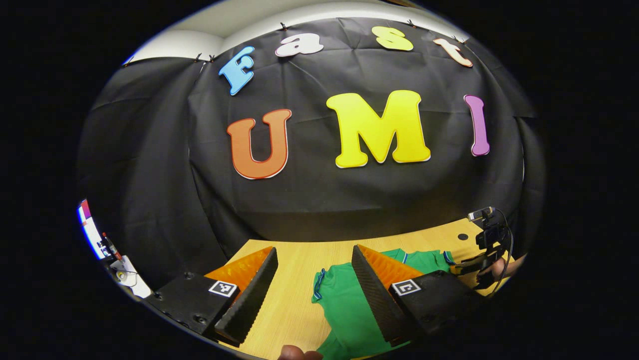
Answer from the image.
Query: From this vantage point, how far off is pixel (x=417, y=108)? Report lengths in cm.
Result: 42.3
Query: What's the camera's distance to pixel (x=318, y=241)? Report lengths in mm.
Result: 646
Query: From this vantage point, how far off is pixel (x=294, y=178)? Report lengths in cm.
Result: 57.2
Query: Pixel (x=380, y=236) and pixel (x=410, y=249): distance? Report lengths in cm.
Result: 14.8
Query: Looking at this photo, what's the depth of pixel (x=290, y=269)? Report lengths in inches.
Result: 18.9
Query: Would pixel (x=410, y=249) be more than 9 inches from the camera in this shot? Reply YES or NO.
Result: YES
